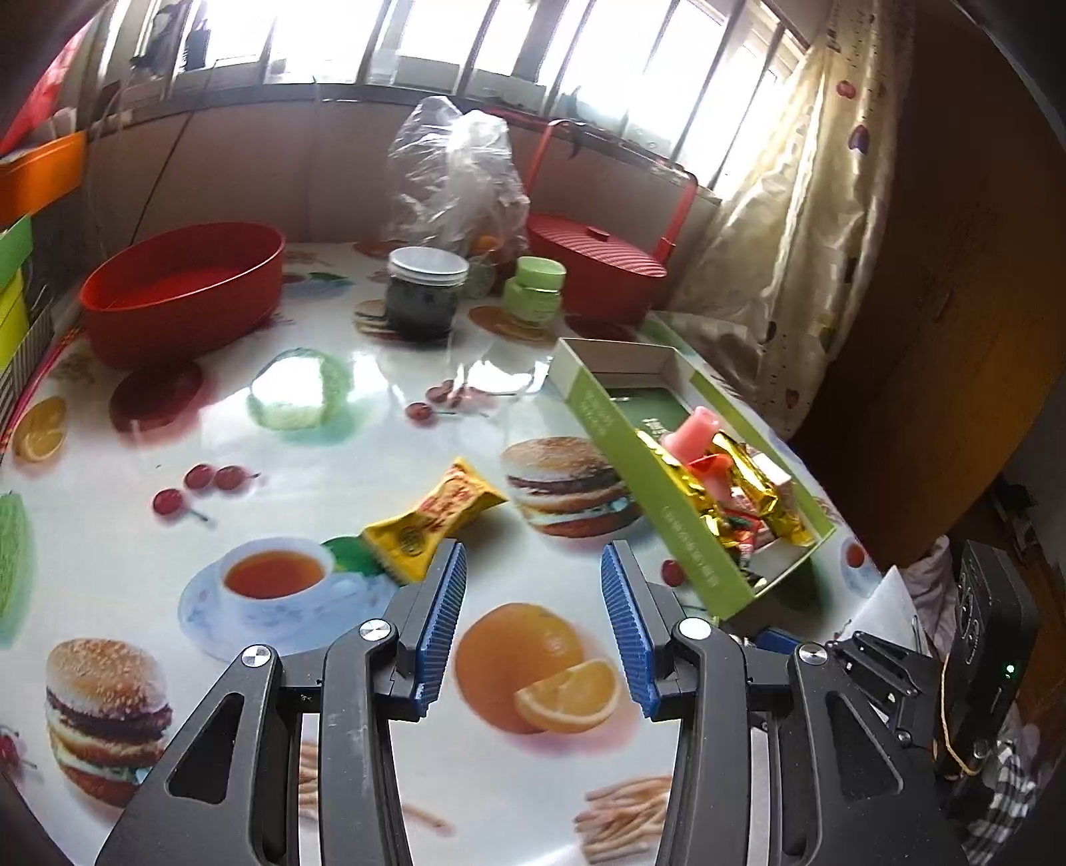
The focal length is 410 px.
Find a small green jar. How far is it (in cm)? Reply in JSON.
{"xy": [534, 290], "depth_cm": 38.1}
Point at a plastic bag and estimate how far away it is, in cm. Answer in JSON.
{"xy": [460, 200], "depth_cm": 35.8}
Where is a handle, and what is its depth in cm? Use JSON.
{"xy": [664, 248], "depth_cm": 53.0}
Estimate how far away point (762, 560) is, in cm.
25.8
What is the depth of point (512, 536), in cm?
22.3
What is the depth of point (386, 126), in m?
0.389
